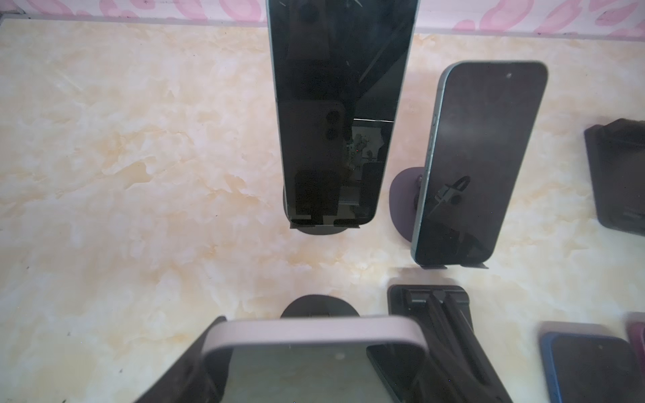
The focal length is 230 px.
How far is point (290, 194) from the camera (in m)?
0.167
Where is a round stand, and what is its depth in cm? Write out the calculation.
Pixel: (406, 183)
Endpoints: (397, 231), (408, 168)
Size in the image = sqrt((408 - 397)^2 + (231 - 168)^2) = 64 px
Physical size: about 6.8 cm
Distance from the camera = focal length * physical size / size in the image = 230 * 6.8 / 64 = 24.4 cm
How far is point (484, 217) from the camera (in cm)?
18.2
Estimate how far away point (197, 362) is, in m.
0.068
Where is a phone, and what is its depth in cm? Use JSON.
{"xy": [489, 94], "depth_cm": 14.9}
